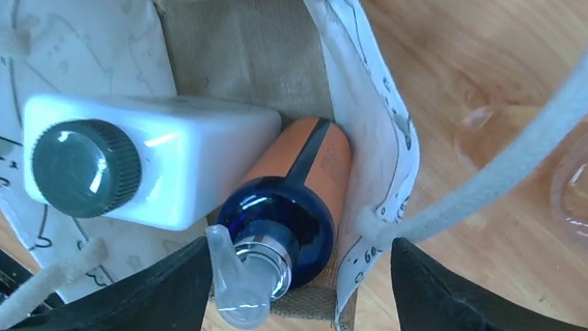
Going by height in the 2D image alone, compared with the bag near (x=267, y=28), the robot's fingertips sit lower.
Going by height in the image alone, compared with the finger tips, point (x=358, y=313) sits lower.
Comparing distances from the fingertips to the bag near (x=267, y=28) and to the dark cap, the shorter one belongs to the dark cap.
